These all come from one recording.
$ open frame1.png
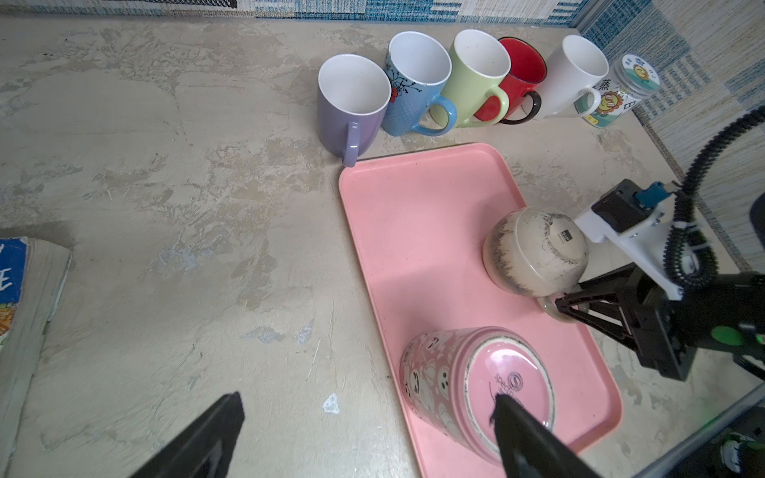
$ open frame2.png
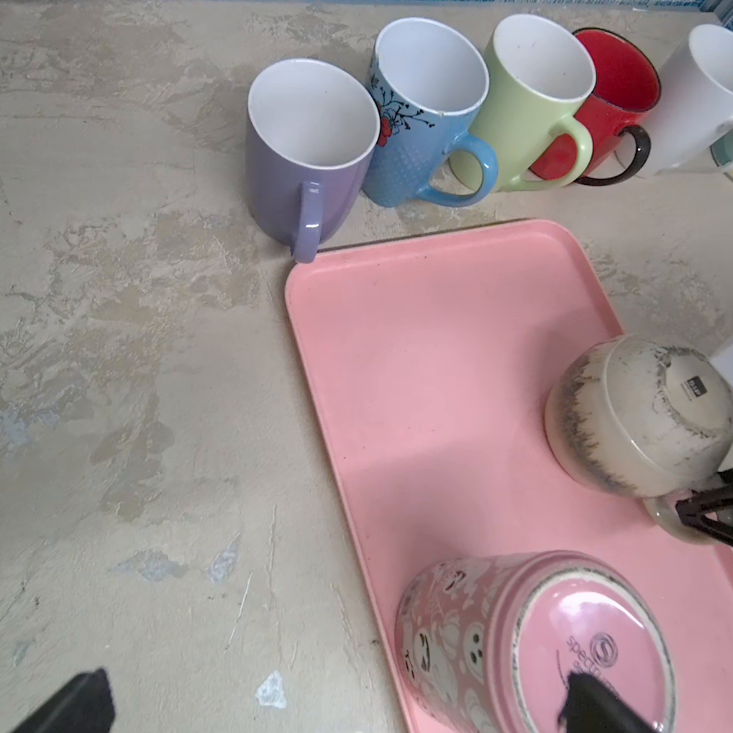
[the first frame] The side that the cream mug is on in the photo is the right.
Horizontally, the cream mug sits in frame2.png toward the right.
